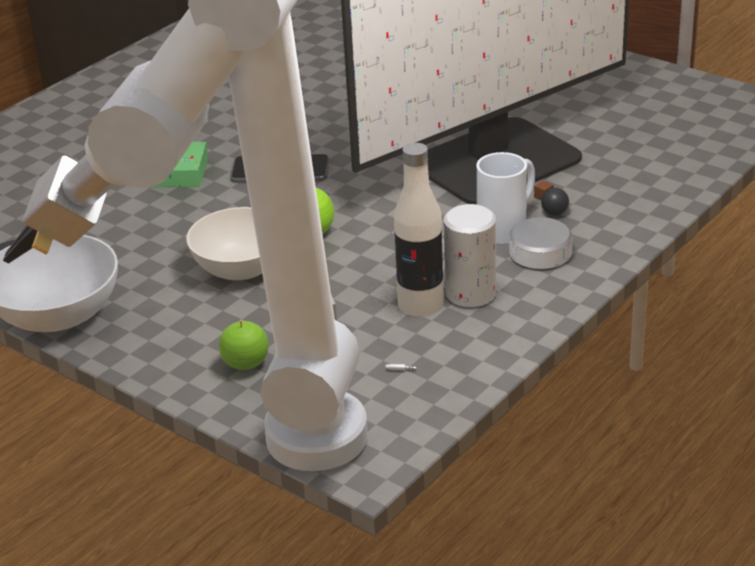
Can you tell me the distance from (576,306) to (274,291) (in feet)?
1.647

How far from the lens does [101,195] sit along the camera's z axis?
1.544 metres

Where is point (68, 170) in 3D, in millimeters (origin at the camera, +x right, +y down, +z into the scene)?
(-325, -118, 1566)

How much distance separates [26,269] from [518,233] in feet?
2.179

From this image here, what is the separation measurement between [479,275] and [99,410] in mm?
1549

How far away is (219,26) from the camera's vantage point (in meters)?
1.400

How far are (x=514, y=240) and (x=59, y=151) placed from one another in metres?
0.774

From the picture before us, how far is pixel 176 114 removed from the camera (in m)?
1.424

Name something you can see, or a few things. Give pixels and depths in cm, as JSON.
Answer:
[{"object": "bowl", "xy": [57, 284], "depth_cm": 201.2}]

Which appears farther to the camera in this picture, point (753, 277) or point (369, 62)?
point (753, 277)

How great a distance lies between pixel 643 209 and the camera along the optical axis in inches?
83.35

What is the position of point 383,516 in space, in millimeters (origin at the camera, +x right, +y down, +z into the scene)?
(6, 256, 1640)

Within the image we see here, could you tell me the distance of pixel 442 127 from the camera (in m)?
2.141

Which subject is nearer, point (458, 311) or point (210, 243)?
point (458, 311)

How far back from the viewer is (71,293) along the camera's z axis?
78.79 inches

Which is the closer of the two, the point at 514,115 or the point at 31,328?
the point at 31,328

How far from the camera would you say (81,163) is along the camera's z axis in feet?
4.991

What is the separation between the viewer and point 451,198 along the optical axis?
7.107 feet
